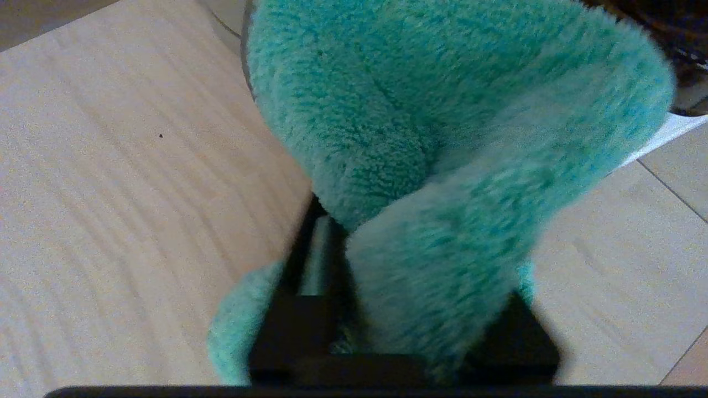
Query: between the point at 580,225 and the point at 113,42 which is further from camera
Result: point at 113,42
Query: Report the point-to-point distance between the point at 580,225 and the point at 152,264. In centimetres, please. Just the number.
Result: 22.8
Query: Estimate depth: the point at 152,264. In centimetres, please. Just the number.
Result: 17.9
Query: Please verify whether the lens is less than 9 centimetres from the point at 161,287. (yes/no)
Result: no
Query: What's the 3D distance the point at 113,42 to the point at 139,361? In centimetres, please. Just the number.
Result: 19.6
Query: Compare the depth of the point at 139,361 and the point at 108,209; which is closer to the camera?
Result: point at 139,361
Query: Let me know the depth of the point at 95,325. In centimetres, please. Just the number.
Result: 16.8
